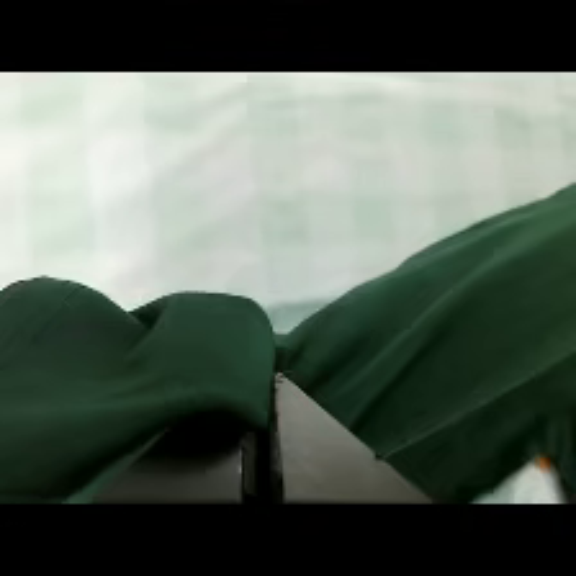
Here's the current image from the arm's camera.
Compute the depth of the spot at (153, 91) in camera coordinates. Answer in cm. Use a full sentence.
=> The estimated depth of the spot at (153, 91) from the camera is 41.4 cm.
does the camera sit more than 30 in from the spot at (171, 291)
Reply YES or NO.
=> NO
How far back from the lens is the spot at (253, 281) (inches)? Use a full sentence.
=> In this image, the depth of the spot at (253, 281) is roughly 16.7 in.
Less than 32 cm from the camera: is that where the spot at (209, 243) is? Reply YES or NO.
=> NO
